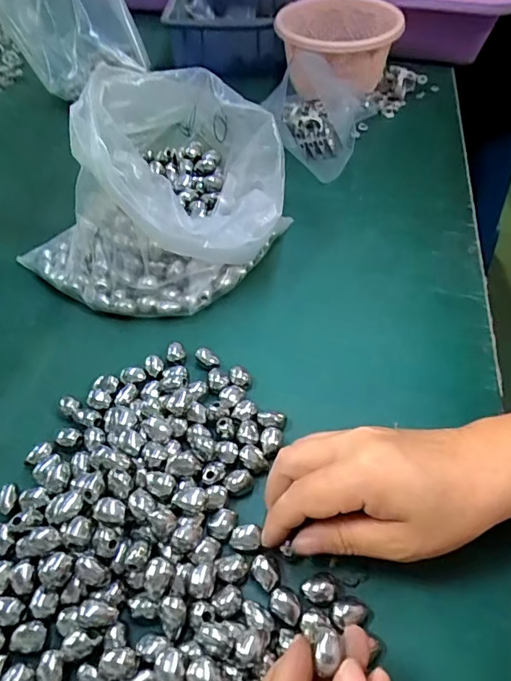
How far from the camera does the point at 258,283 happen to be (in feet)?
1.43

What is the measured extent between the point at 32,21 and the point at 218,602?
0.69 m

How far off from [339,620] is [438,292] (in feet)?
0.90

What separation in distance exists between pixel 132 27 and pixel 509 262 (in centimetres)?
123.6

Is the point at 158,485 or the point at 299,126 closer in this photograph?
the point at 158,485

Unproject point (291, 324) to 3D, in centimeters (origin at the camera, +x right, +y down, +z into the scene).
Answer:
(2.9, -1.3, 41.0)

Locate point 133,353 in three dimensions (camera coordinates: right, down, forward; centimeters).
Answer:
(-9.5, 1.0, 39.2)

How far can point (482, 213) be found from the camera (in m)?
1.20

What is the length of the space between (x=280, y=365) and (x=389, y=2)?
51.5 cm

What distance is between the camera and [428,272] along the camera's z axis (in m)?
0.45

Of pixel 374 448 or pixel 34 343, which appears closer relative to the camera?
pixel 374 448

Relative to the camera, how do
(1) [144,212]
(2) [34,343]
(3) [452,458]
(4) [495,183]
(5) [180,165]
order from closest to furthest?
1. (3) [452,458]
2. (1) [144,212]
3. (2) [34,343]
4. (5) [180,165]
5. (4) [495,183]

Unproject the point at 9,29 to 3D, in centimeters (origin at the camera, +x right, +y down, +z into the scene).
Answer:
(-30.5, -38.5, 62.3)

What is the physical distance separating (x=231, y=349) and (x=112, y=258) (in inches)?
5.14

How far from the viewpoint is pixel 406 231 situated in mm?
480

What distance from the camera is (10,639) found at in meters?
0.26

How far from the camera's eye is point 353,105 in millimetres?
582

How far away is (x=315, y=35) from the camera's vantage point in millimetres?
698

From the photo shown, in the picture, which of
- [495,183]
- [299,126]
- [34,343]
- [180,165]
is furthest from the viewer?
[495,183]

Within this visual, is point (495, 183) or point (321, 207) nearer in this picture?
point (321, 207)

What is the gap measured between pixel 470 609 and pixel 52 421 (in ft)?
0.94

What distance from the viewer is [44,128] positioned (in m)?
0.61

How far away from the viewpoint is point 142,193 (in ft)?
1.23
